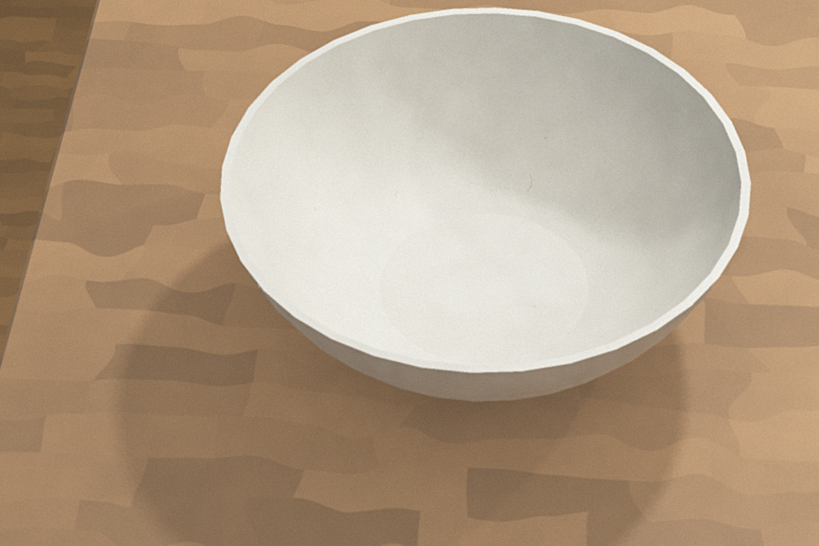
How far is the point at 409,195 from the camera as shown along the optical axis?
807 mm

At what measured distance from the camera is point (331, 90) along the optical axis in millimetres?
793

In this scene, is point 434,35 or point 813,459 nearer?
point 813,459

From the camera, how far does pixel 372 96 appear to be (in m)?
0.802

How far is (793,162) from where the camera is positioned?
826 millimetres

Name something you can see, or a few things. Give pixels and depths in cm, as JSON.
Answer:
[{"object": "bowl", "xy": [485, 200], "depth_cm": 80.8}]

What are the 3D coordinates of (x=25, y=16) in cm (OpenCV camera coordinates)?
(-39.9, -26.6, 228.8)

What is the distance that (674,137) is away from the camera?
77.9 cm

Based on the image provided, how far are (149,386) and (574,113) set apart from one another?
0.185 m

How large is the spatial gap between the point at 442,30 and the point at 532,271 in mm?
95

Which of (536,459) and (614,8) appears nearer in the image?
(536,459)

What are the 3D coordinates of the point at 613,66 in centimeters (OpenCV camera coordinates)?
(7.4, -7.5, 79.3)

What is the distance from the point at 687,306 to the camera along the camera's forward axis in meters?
0.696

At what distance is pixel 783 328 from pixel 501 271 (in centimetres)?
10.1

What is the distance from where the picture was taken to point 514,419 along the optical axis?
741 mm

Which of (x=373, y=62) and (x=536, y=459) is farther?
(x=373, y=62)

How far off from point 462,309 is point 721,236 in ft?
0.314

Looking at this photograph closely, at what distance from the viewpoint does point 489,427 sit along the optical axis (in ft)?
2.424
